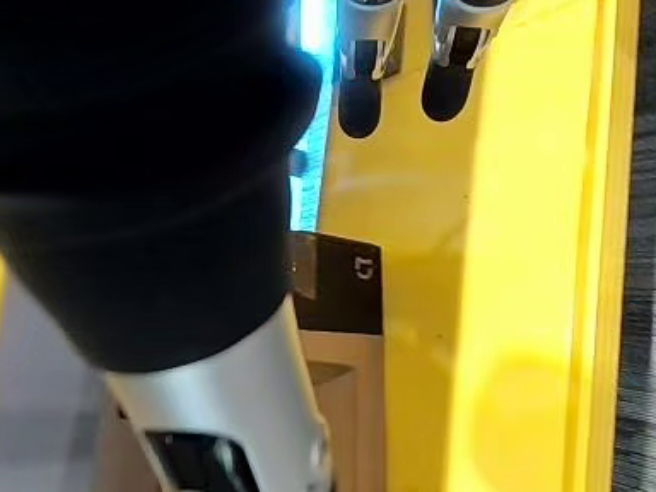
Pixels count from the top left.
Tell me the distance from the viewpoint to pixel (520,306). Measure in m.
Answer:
Pixel (520,306) sits about 0.492 m away.
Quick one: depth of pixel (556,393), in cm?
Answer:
Somewhere near 46.7 cm.
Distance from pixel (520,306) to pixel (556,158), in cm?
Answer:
The distance is about 14.5 cm.
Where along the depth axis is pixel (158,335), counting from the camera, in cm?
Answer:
Around 7.4 cm.
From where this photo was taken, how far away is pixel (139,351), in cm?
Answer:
Close to 7.6 cm.
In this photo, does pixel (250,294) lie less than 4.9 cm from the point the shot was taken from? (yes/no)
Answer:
No
